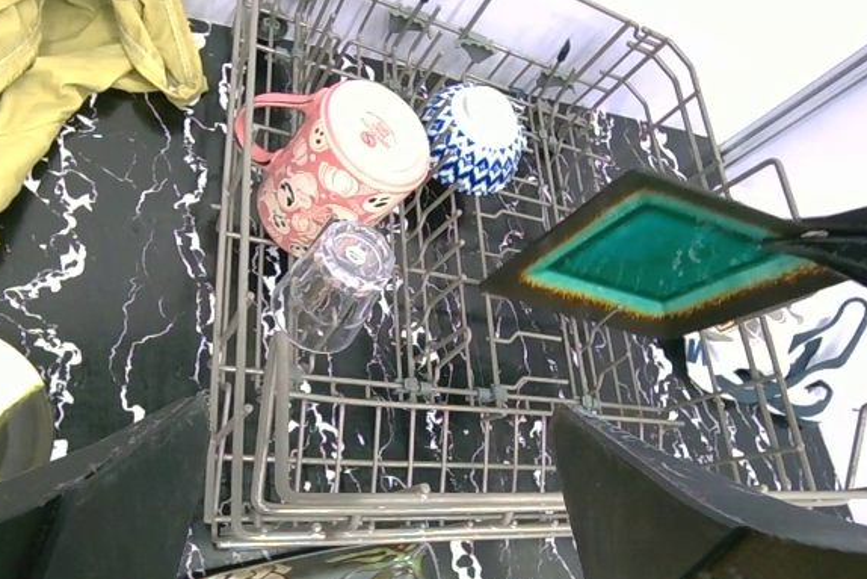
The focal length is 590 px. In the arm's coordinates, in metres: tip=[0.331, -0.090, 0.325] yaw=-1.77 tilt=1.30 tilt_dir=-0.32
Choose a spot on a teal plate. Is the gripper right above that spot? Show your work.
Teal plate: at (662, 259)
Going straight down, the gripper lands at: (199, 529)
Offset right in the picture: about 0.284 m
Offset up in the picture: about 0.191 m
Picture right, in the arm's axes = (cos(yaw), sin(yaw)) = (cos(-1.77), sin(-1.77)) = (-0.198, -0.980)
Picture up, in the arm's axes = (-sin(yaw), cos(yaw)) = (0.980, -0.198)
Move = offset right * picture right + offset up * picture up = 0.284 * (-0.198, -0.980) + 0.191 * (0.980, -0.198) = (0.131, -0.316) m
Goal = tip + move = (0.331, -0.090) + (0.131, -0.316) = (0.462, -0.406) m
Length of the move = sqrt(0.131^2 + (-0.316)^2) = 0.342 m
Lined up (within 0.02 m)? 0.342 >= 0.02, so no
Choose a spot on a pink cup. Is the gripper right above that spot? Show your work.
Pink cup: at (355, 157)
Going straight down, the gripper lands at: (199, 529)
Offset right in the picture: about 0.044 m
Offset up in the picture: about 0.213 m
Picture right, in the arm's axes = (cos(yaw), sin(yaw)) = (cos(-1.77), sin(-1.77)) = (-0.198, -0.980)
Picture up, in the arm's axes = (-sin(yaw), cos(yaw)) = (0.980, -0.198)
Move = offset right * picture right + offset up * picture up = 0.044 * (-0.198, -0.980) + 0.213 * (0.980, -0.198) = (0.200, -0.085) m
Goal = tip + move = (0.331, -0.090) + (0.200, -0.085) = (0.531, -0.175) m
Length of the move = sqrt(0.200^2 + (-0.085)^2) = 0.217 m
Lined up (within 0.02 m)? 0.217 >= 0.02, so no
